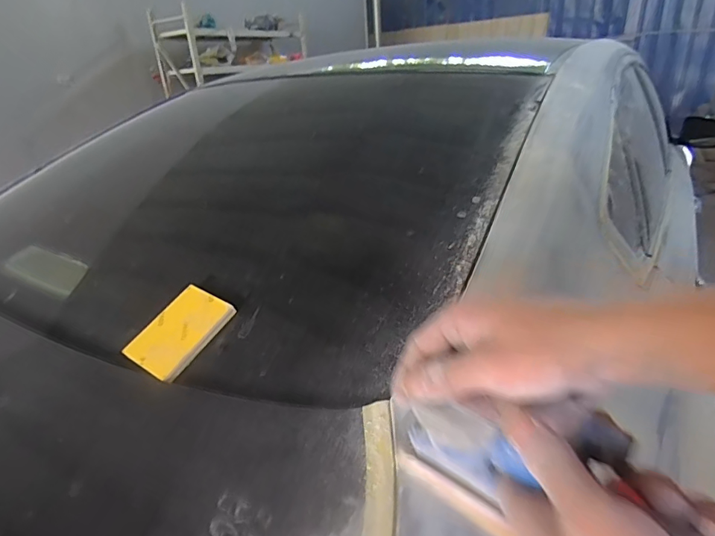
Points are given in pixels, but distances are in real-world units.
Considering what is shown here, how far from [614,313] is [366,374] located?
23.1 cm

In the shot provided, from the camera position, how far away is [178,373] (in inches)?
17.05

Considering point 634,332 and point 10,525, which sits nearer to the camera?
point 634,332

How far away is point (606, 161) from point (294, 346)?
538 millimetres

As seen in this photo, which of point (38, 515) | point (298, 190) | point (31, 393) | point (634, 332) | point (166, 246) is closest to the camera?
point (634, 332)

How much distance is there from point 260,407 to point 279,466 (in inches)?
2.49

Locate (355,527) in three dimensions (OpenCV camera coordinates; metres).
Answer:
(-0.001, 0.173, 0.290)

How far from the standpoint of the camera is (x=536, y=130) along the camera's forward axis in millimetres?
636

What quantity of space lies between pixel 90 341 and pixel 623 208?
0.809 metres

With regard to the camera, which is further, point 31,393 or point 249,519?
point 31,393

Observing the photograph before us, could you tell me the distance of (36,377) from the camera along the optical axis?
43.8 centimetres

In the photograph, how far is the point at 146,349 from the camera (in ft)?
1.497

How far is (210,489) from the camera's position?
1.071ft

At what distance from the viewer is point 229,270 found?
0.534 m

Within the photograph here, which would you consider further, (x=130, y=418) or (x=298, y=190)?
(x=298, y=190)

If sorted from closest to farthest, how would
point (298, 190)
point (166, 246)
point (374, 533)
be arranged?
point (374, 533) < point (166, 246) < point (298, 190)

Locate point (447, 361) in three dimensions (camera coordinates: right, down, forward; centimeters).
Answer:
(5.3, 5.5, 25.8)

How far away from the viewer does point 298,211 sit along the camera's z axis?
1.923 ft

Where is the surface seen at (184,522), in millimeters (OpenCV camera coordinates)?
(-123, 181, 310)

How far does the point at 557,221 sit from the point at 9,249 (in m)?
0.837

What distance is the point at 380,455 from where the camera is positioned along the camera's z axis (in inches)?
13.13

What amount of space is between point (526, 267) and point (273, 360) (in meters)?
0.289

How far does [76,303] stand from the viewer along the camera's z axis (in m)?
0.562
